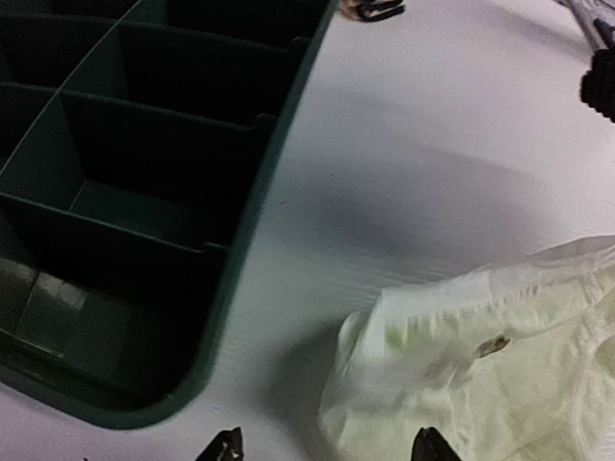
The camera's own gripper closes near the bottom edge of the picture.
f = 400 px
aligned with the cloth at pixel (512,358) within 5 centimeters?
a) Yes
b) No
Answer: b
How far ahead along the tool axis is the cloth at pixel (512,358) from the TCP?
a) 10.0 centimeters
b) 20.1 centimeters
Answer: a
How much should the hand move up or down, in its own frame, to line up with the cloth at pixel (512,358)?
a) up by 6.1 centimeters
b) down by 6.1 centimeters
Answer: b
